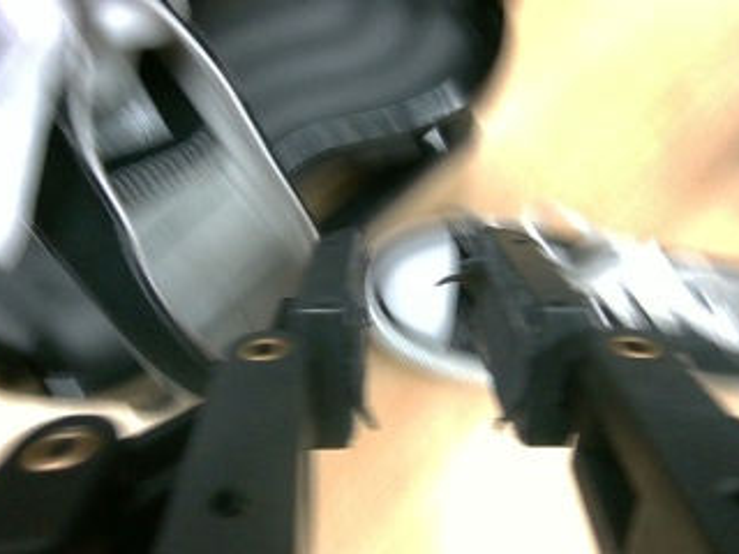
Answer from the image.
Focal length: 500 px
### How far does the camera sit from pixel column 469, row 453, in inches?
approximately 10.9 inches

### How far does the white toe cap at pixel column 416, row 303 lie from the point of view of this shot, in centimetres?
approximately 26.0 centimetres

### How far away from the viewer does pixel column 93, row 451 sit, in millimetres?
approximately 61 millimetres

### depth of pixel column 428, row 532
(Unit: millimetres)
approximately 267 millimetres

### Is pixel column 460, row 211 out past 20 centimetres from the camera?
yes

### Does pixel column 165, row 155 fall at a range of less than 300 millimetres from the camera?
yes

